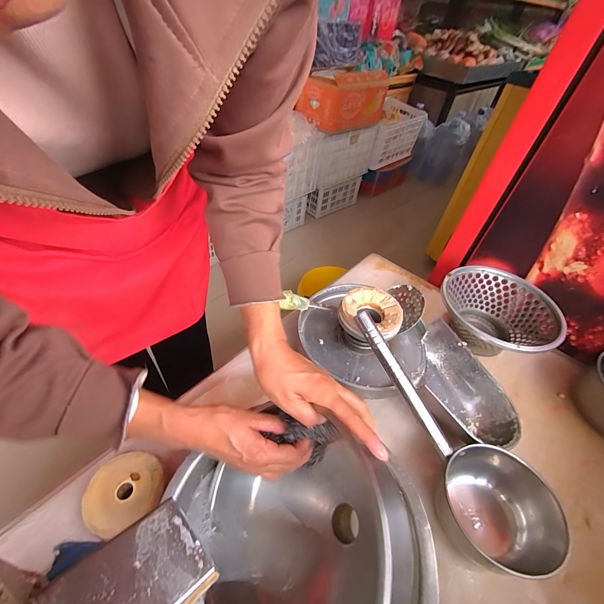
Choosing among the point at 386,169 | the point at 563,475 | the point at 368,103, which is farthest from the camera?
the point at 386,169

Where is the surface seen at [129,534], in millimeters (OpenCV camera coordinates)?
(-91, 122, 153)

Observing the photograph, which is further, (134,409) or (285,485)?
(285,485)

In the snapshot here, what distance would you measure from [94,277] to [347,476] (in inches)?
18.31

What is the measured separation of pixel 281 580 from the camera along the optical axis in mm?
350

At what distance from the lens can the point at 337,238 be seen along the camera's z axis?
278.5 cm

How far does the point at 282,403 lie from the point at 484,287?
60.8cm

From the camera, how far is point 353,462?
15.44 inches

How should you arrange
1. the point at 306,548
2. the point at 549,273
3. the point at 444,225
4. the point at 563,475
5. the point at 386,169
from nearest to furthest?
the point at 306,548, the point at 563,475, the point at 549,273, the point at 444,225, the point at 386,169

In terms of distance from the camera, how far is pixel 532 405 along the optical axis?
23.08 inches

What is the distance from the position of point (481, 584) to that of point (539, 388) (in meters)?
0.385

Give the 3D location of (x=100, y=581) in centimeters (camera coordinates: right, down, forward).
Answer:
(-9.5, 13.1, 13.6)

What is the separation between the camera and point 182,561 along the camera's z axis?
0.492 ft

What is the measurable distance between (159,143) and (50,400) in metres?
0.241

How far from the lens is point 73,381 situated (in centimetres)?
27.6

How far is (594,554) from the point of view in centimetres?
42.8

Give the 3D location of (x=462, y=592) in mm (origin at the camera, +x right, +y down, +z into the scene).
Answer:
(204, 372, 384)

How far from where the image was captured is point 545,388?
620 millimetres

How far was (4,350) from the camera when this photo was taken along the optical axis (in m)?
0.253

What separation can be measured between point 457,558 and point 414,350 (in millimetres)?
311

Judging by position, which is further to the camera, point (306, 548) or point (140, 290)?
point (140, 290)

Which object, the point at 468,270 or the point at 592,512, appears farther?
the point at 468,270

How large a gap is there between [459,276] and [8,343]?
0.765 meters
